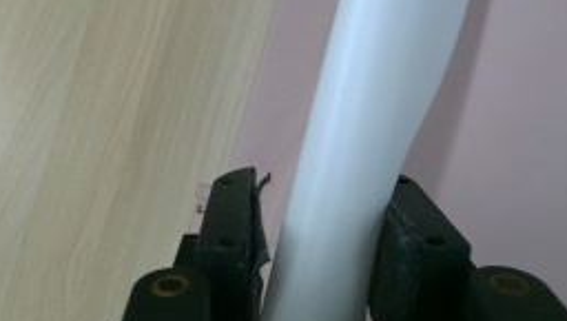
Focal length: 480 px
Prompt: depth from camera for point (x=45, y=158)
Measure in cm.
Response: 31.8 centimetres

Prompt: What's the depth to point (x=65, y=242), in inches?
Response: 12.2 inches

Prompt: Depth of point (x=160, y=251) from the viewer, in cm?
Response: 29.9 centimetres

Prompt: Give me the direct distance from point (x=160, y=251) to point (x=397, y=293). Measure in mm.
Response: 239 millimetres

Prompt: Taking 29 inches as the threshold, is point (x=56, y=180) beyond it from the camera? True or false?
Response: false

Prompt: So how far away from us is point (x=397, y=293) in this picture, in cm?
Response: 8.3 centimetres

